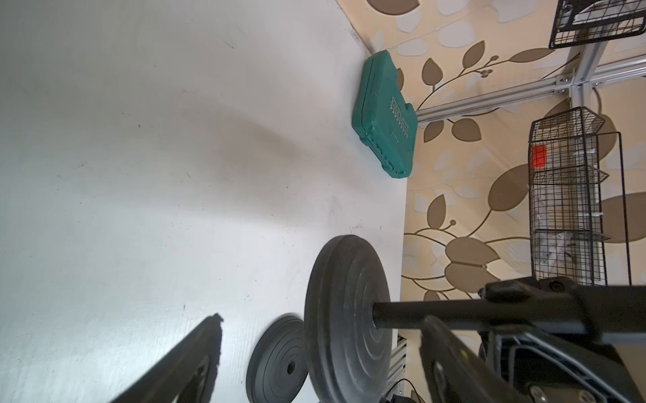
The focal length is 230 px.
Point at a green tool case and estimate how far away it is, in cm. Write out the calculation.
Pixel: (384, 118)
Edges: (362, 71), (408, 175)
Apparent size = sqrt((408 - 362)**2 + (175 - 71)**2) = 114 px
Real size ~ 26.6 cm
Depth = focal length * real size / apparent size = 230 * 26.6 / 114 = 53.7 cm
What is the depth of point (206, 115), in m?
0.251
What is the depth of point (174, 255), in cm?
22.6
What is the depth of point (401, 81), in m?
0.687
